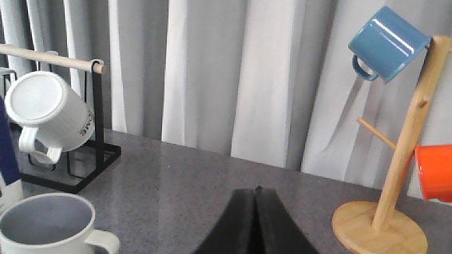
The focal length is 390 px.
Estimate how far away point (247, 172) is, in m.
0.680
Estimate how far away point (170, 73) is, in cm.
68.1
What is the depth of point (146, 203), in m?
0.567
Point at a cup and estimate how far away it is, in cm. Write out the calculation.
Location: (43, 104)
Endpoints: (18, 80), (70, 150)
Size in pixels = sqrt((70 - 18)**2 + (150 - 80)**2) = 87 px
Real size ~ 11.4 cm
Distance from the camera = focal length * real size / size in pixels = 390 * 11.4 / 87 = 51.1 cm
